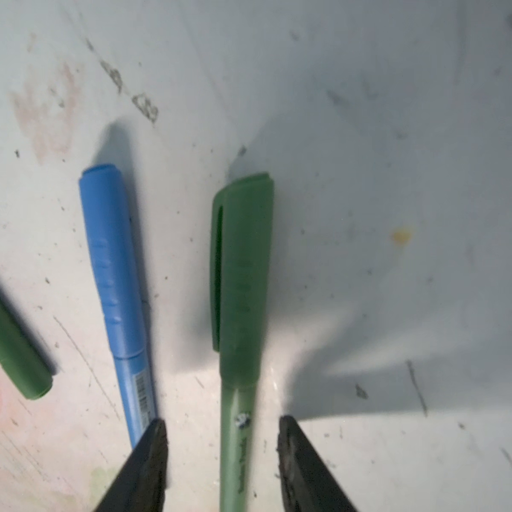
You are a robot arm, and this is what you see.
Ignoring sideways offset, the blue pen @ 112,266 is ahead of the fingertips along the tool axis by 0.018 m.
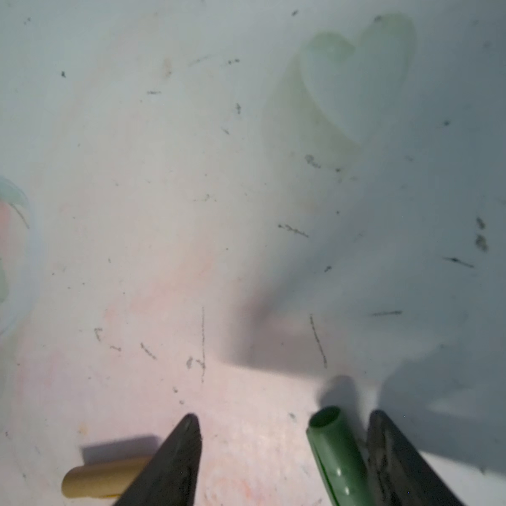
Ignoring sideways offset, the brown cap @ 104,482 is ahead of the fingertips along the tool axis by 0.016 m.
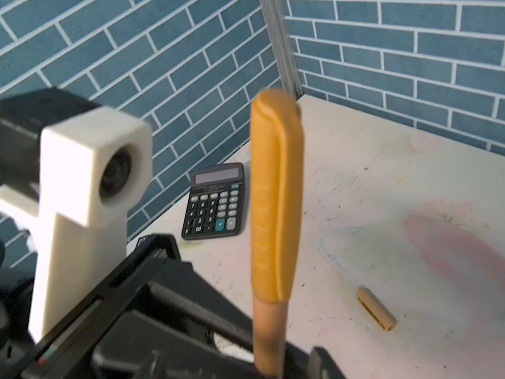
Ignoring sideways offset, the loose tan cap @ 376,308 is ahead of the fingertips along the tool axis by 0.240 m.
